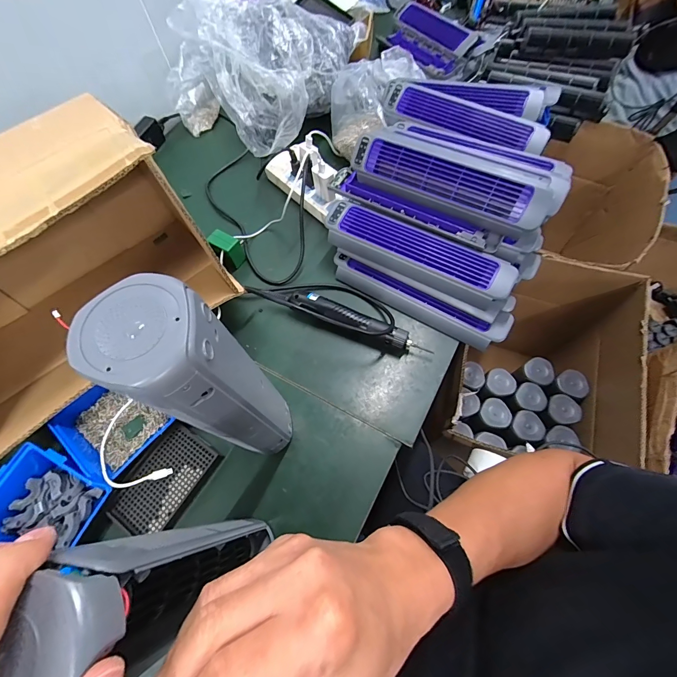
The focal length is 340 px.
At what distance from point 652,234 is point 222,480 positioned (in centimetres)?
116.9

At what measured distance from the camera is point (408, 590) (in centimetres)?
19.5

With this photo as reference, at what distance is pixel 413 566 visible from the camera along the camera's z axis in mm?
208

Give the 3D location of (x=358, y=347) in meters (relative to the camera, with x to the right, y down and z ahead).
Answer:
(0.032, 0.015, 0.535)

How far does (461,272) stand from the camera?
1.617 feet

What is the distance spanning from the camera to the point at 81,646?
13.4cm

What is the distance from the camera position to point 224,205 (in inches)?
27.06

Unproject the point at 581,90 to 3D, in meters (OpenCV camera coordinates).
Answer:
(0.462, -0.472, 0.636)

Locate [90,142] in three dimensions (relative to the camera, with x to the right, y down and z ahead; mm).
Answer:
(-286, -226, 386)

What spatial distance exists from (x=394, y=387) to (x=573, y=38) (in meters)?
0.863

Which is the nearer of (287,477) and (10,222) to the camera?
(10,222)

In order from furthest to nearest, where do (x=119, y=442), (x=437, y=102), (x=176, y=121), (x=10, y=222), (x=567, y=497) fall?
(x=176, y=121)
(x=437, y=102)
(x=119, y=442)
(x=10, y=222)
(x=567, y=497)

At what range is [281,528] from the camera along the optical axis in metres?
0.435

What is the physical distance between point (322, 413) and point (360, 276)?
236 mm

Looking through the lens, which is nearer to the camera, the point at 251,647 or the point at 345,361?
the point at 251,647

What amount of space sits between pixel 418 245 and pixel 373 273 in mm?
84

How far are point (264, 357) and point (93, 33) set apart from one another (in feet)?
2.605

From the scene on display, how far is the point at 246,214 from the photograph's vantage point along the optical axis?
0.674 m

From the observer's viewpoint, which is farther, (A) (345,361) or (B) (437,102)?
(B) (437,102)

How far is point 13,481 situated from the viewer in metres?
0.433

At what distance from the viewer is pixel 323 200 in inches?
25.13

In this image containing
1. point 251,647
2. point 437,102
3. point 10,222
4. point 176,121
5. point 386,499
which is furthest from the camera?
point 176,121

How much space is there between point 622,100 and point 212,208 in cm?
126.0
